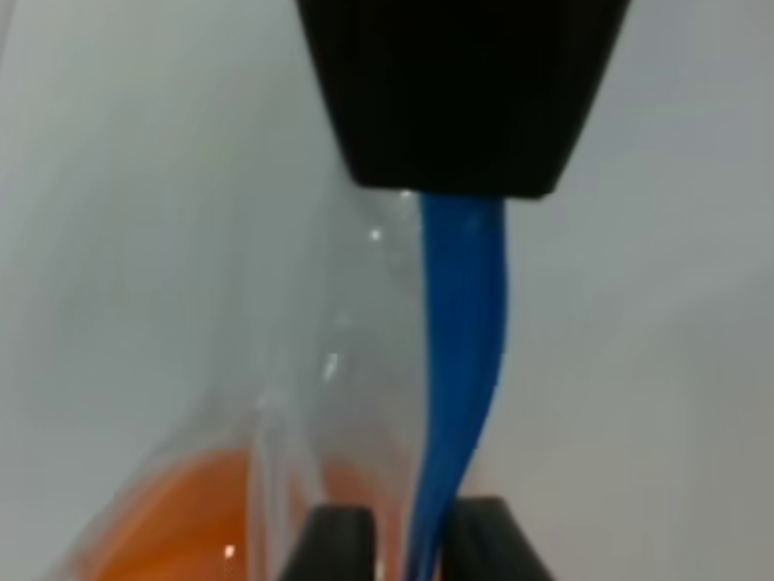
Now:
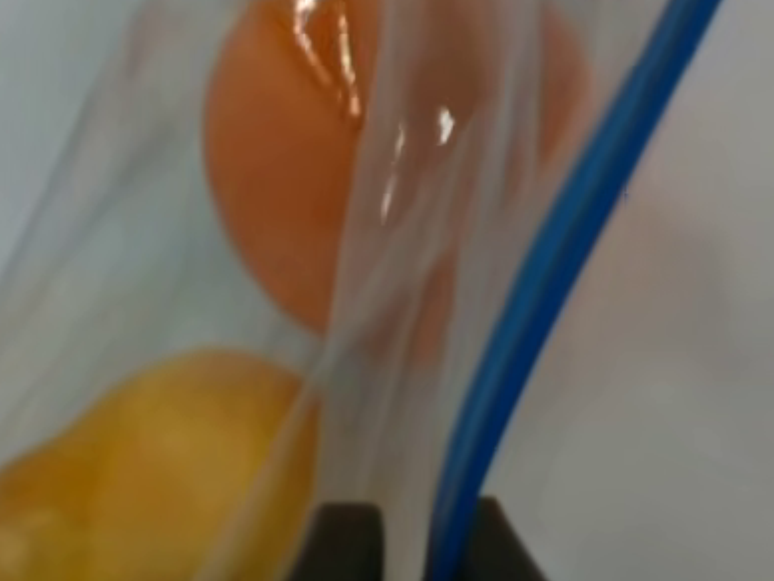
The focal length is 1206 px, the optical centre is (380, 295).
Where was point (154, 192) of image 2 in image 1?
[88, 528]
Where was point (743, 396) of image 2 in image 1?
out of view
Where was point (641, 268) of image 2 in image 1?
out of view
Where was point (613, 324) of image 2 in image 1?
out of view
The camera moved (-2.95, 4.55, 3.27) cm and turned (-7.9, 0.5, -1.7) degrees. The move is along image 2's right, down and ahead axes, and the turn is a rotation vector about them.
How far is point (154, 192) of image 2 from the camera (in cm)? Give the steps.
Same point in image 1: (88, 528)
Lens distortion: small
With the camera's turn undone = (88, 528) rotated by (7.9, -0.5, 1.7) degrees = (77, 351)
Disparity in y = 351 - 192 = 159 px
Pixels from centre = 351 - 295 = 56 px
Depth = (focal length * move down - pixels from centre * move ahead) / disparity = (1206 * 4.55 - 56 * 3.27) / 159 = (5487.3 - 183.12) / 159 = 5304.18 / 159 = 33.4 cm
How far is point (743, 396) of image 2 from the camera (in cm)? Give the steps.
Same point in image 1: out of view, so can't triangulate
Depth ≈ 21.4 cm
